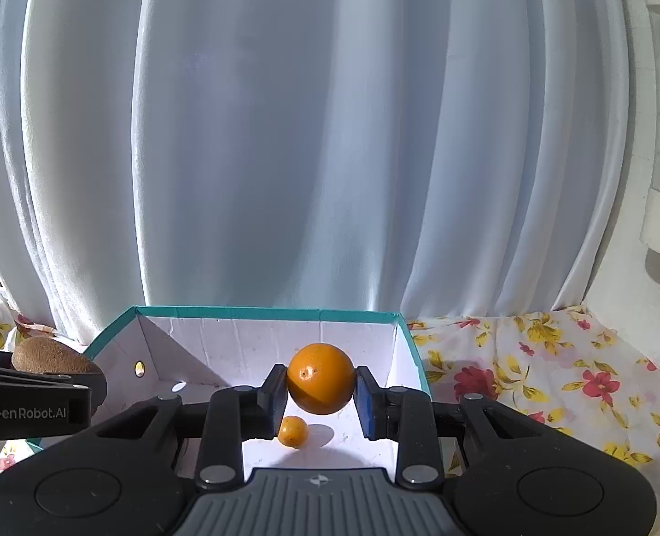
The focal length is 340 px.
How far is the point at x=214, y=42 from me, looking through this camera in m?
0.288
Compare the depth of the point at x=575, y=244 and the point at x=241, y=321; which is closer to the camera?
point at x=241, y=321
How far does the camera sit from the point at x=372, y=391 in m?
0.103
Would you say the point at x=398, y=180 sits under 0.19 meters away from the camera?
no
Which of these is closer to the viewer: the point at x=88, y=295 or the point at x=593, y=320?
point at x=88, y=295
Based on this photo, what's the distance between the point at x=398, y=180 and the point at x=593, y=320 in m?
0.458
